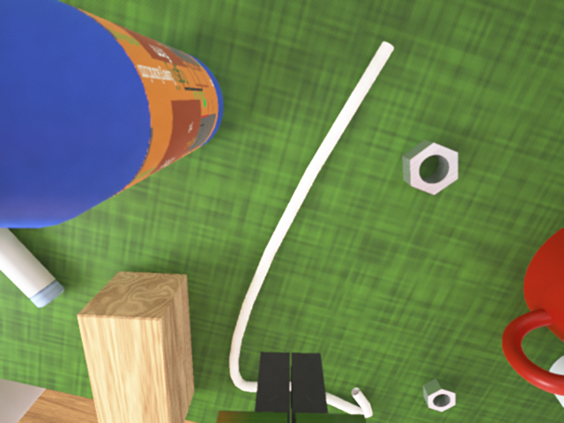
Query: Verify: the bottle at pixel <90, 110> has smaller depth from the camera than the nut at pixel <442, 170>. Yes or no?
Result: Yes
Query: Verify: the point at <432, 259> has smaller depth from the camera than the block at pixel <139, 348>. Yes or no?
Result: No
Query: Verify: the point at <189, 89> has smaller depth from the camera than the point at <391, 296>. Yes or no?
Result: Yes
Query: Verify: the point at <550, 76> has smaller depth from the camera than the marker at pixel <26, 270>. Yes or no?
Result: Yes
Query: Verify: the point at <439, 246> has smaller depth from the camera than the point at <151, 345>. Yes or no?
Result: No
